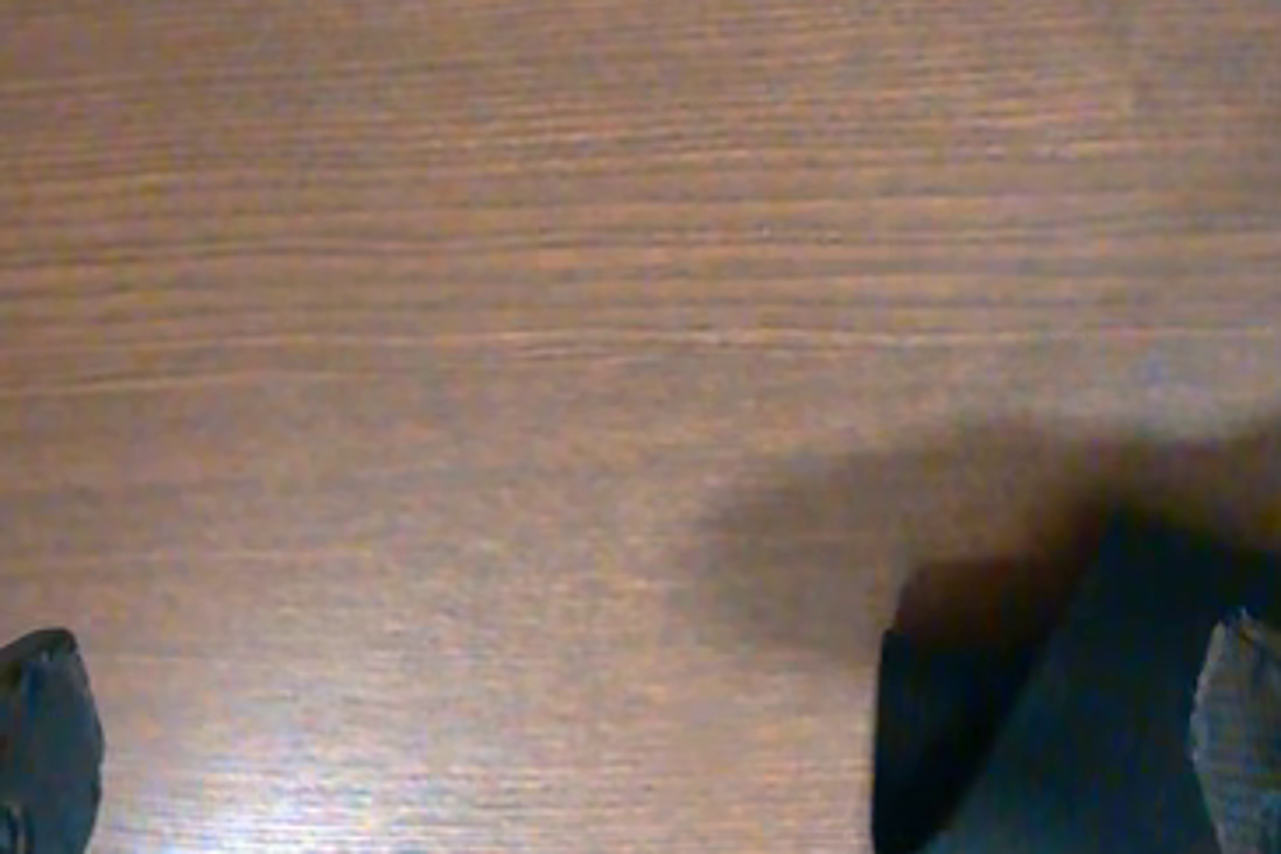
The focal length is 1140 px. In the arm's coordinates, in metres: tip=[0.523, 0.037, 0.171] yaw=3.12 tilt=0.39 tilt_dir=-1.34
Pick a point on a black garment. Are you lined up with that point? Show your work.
Black garment: pixel (1069, 740)
Spot straight below the gripper: (725, 372)
Offset right in the picture: about 0.071 m
Offset up in the picture: about -0.065 m
Picture right, in the arm's axes = (cos(yaw), sin(yaw)) = (cos(3.12), sin(3.12)) = (-1.000, 0.022)
Picture up, in the arm's axes = (-sin(yaw), cos(yaw)) = (-0.022, -1.000)
Move = offset right * picture right + offset up * picture up = 0.071 * (-1.000, 0.022) + (-0.065) * (-0.022, -1.000) = (-0.070, 0.067) m
Goal = tip + move = (0.523, 0.037) + (-0.070, 0.067) = (0.453, 0.104) m
Distance to move = sqrt((-0.070)^2 + 0.067^2) = 0.097 m
Lined up (within 0.02 m)? 0.097 >= 0.02, so no
